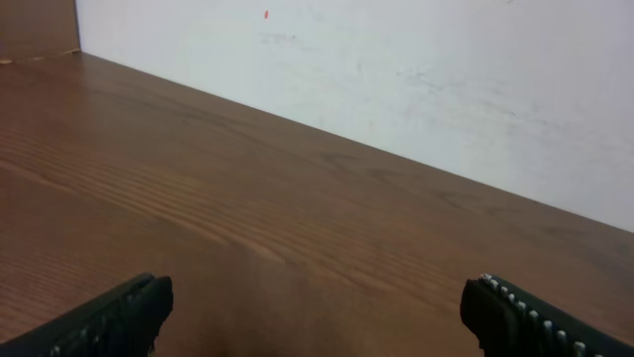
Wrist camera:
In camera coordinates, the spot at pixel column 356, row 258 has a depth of thirty-six centimetres.
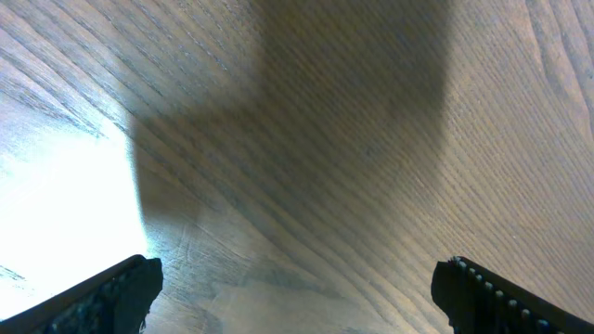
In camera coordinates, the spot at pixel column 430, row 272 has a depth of nineteen centimetres.
